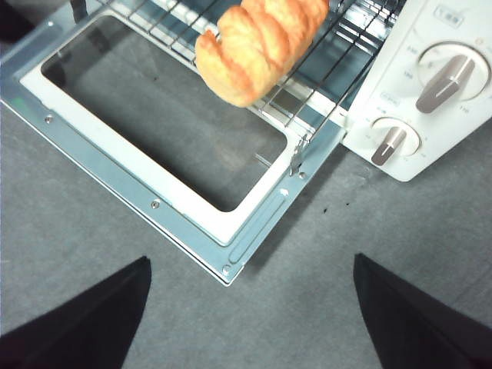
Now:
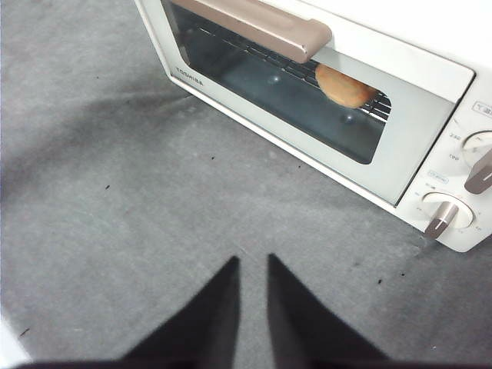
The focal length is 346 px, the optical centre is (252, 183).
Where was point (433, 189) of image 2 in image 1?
[383, 114]
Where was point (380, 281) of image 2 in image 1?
[325, 210]
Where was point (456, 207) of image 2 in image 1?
[404, 133]
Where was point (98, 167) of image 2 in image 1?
hidden
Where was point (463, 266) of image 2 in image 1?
[405, 196]
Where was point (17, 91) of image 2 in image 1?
out of view
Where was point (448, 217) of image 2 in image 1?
[395, 143]
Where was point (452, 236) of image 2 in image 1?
[397, 164]
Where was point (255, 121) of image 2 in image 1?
hidden
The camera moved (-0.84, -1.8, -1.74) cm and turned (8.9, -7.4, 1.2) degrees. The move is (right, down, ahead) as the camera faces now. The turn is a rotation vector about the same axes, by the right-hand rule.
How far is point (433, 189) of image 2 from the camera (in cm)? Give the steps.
In image 1: (383, 114)
Lens distortion: small
Corrected for the turn = (383, 114) rotated by (-8.9, 7.4, -1.2) degrees = (433, 163)
Disparity in y = 163 − 189 = -26 px
Pixels from centre = 163 − 183 = -20 px
Depth = (focal length × move down − pixels from centre × move ahead) / disparity = (346 × (-1.8) − (-20) × (-1.74)) / (-26) = (-622.8 − 34.8) / (-26) = -657.6 / (-26) = 25.3 cm
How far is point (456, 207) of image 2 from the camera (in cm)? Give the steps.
In image 1: (404, 133)
Lens distortion: small
Corrected for the turn = (404, 133) rotated by (-8.9, 7.4, -1.2) degrees = (458, 182)
Disparity in y = 182 − 207 = -25 px
Pixels from centre = 182 − 183 = -1 px
Depth = (focal length × move down − pixels from centre × move ahead) / disparity = (346 × (-1.8) − (-1) × (-1.74)) / (-25) = (-622.8 − 1.74) / (-25) = -624.54 / (-25) = 25.0 cm
